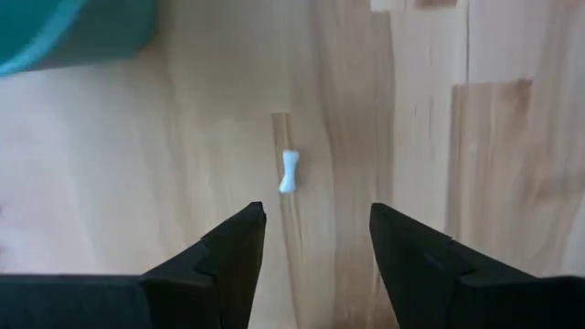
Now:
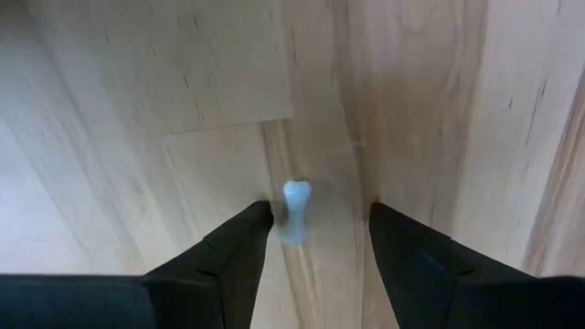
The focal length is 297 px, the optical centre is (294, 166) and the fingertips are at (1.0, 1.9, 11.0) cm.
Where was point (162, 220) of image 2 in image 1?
[209, 180]
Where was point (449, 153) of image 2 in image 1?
[383, 139]
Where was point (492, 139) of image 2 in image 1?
[408, 132]
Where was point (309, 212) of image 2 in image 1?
[298, 171]
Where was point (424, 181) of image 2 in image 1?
[370, 156]
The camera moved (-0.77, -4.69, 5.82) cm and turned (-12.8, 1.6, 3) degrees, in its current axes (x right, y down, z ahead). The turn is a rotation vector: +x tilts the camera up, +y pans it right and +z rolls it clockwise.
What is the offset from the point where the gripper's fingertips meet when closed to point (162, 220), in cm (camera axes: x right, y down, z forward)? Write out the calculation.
In image 1: (209, 180)
Lens distortion: small
Without the rotation = (209, 180) rotated by (12.8, -1.6, -3) degrees = (198, 118)
Disparity in y = 118 − 220 = -102 px
Pixels from centre = 118 − 166 = -48 px
Depth = (focal length × move down − pixels from centre × move ahead) ÷ disparity = (297 × (-4.69) − (-48) × 5.82) ÷ (-102) = (-1392.93 − (-279.36)) ÷ (-102) = -1113.57 ÷ (-102) = 10.9 cm
Right of the camera = (x − centre x) × depth ÷ focal length = (162 − 294) × 10.9 ÷ 297 = -4.8 cm
Down from the camera = (y − centre y) × depth ÷ focal length = (220 − 166) × 10.9 ÷ 297 = 2.0 cm
From the fingertips = (right, down, depth) − fingertips = (-4.8, 2.0, 10.9) − (1.0, 1.9, 11.0) = (-5.8, 0.1, -0.1) cm
Is that point where the fingertips would close? no
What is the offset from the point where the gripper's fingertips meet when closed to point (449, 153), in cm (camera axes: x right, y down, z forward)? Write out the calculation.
In image 1: (383, 139)
Lens distortion: small
Without the rotation = (383, 139) rotated by (12.8, -1.6, -3) degrees = (375, 65)
Disparity in y = 65 − 153 = -88 px
Pixels from centre = 65 − 166 = -101 px
Depth = (focal length × move down − pixels from centre × move ahead) ÷ disparity = (297 × (-4.69) − (-101) × 5.82) ÷ (-88) = (-1392.93 − (-587.82)) ÷ (-88) = -805.11 ÷ (-88) = 9.1 cm
Right of the camera = (x − centre x) × depth ÷ focal length = (449 − 294) × 9.1 ÷ 297 = 4.7 cm
Down from the camera = (y − centre y) × depth ÷ focal length = (153 − 166) × 9.1 ÷ 297 = -0.4 cm
From the fingertips = (right, down, depth) − fingertips = (4.7, -0.4, 9.1) − (1.0, 1.9, 11.0) = (3.7, -2.3, -1.9) cm
Is that point where the fingertips would close? no
